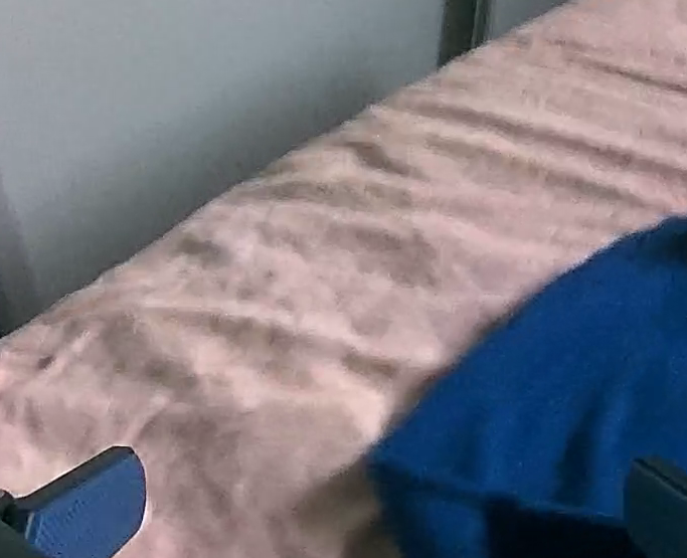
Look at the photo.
Query: Distance between the point at 125,84 and the point at 22,186 please
Measure in centimetres.
Result: It's about 12.1 centimeters.
Query: Please give distance of the point at 449,467 from the point at 676,545. Measure in centimetres.
Result: Somewhere around 9.3 centimeters.
Query: How long would a straight line from the point at 136,266 to the point at 23,35 be? Measure in centimetres.
Result: About 32.9 centimeters, straight-line.
Query: Guess how far the point at 23,35 is from the lens. Measure in centimetres.
Result: 49.5 centimeters, roughly.
Query: Estimate depth: the point at 449,467. Measure in centimetres.
Result: 19.8 centimeters or so.
Query: What is the distance between the camera and the point at 498,432? Measure in centimetres.
Result: Depth: 20.7 centimeters.
